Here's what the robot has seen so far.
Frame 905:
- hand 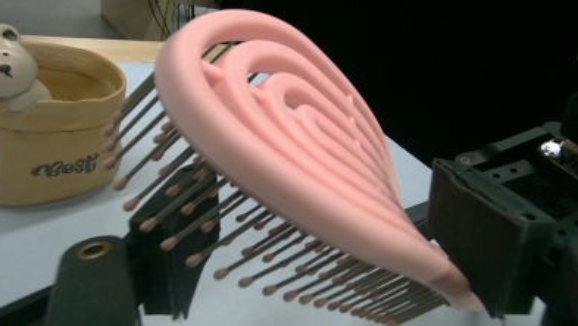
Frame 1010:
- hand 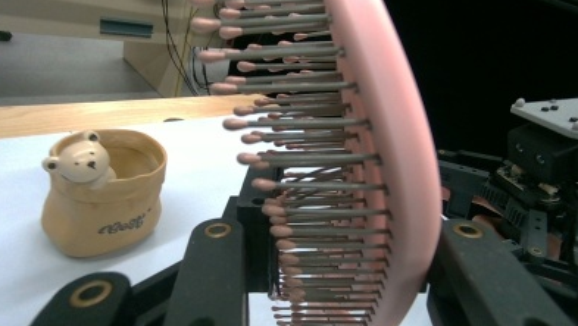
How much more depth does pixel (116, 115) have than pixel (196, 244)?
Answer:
378 mm
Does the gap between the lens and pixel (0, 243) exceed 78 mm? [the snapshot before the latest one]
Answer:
Yes
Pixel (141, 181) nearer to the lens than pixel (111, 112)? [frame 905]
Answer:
No
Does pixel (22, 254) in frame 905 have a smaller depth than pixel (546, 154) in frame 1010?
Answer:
Yes
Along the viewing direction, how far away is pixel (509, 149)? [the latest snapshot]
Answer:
242 mm
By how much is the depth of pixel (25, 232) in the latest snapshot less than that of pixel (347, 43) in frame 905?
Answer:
964 mm
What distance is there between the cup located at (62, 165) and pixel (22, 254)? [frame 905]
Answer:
53 mm
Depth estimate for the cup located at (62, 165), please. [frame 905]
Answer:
187 mm
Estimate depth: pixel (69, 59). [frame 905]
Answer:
209 mm
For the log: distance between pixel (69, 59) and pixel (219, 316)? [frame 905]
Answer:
192 mm
